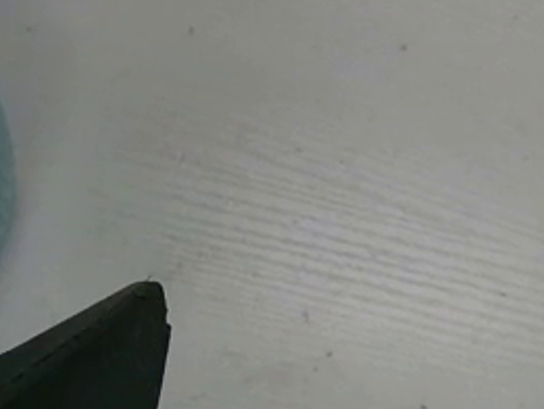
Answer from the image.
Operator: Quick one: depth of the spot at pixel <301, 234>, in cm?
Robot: 32.5 cm.
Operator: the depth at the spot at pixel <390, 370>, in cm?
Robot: 31.6 cm.
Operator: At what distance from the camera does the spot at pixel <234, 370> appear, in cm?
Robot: 31.1 cm.
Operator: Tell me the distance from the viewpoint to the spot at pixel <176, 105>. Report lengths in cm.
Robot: 33.2 cm.
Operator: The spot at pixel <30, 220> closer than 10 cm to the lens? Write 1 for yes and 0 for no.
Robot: 0
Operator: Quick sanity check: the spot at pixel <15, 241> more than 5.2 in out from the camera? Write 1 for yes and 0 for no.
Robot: 1
